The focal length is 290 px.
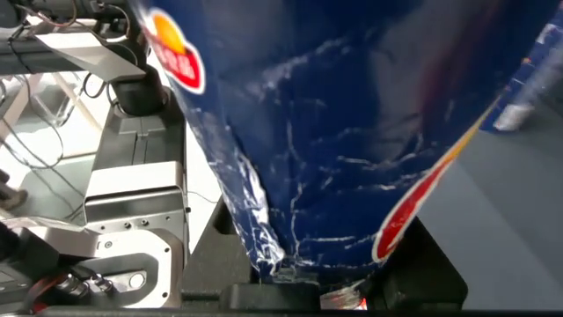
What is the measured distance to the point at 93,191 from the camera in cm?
41.6

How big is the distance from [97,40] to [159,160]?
0.612 feet

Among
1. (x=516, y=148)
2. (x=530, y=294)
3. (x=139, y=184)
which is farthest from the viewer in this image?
(x=139, y=184)

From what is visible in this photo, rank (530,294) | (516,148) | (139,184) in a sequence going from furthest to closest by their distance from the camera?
(139,184)
(516,148)
(530,294)

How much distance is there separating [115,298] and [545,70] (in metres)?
0.51

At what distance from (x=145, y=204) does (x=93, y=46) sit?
0.751 feet

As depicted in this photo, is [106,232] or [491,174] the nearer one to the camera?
[491,174]

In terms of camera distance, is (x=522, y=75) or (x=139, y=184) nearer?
(x=522, y=75)

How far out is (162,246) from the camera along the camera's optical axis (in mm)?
385

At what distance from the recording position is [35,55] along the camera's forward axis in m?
0.40

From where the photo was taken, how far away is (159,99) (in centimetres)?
50.8

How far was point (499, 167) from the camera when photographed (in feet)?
1.00

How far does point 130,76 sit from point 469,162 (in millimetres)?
476

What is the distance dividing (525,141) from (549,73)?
0.09 metres

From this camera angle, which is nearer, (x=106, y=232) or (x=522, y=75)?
(x=522, y=75)

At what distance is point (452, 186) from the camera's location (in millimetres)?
291

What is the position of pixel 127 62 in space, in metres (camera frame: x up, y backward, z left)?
(0.142, -0.421, 0.226)

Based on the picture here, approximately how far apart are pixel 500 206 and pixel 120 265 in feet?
1.44

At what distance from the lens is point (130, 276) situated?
0.37 m

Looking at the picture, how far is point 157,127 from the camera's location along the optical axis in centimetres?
50.6

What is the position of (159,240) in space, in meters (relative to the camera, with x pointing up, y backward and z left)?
(-0.112, -0.390, 0.165)

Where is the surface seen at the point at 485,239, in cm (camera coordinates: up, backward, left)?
(-7.2, -25.5, -18.1)

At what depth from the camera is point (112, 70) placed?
1.402 ft
